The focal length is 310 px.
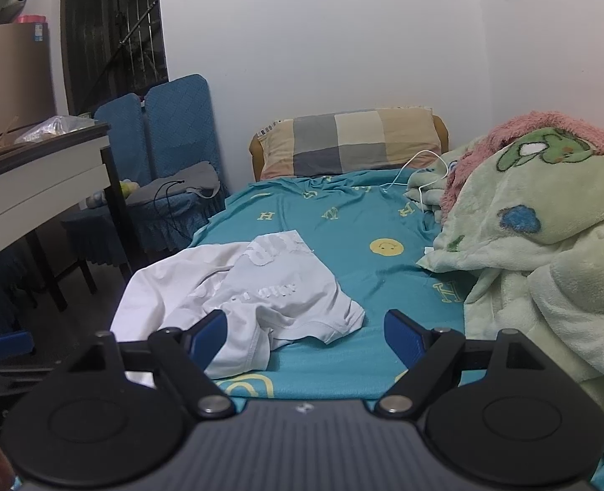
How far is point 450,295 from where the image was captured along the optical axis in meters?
0.460

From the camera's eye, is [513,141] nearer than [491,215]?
No

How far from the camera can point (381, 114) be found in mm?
1105

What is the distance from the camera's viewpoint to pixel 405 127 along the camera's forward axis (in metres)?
1.077

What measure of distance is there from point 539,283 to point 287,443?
0.314 meters

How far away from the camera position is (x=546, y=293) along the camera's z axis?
233 millimetres

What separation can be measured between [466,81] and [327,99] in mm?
646

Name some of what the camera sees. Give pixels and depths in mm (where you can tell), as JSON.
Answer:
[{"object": "white cable", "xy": [447, 167]}, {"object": "crumpled white T-shirt", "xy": [250, 291], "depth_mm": 407}, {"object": "teal bed sheet", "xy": [343, 232], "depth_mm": 674}]

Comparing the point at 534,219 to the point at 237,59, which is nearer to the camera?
the point at 534,219

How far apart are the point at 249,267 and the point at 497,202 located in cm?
37.5

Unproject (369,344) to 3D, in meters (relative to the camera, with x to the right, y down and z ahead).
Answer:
(0.084, 0.125, 0.371)

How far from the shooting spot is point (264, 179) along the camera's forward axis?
108.2cm

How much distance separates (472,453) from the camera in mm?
39

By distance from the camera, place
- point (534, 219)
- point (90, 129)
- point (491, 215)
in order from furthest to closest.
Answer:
point (90, 129) > point (491, 215) > point (534, 219)

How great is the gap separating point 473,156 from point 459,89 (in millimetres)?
783

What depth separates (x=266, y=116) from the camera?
1.342m

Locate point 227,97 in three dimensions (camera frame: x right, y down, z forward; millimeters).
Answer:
(-354, -702, 1329)

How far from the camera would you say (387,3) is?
3.322ft
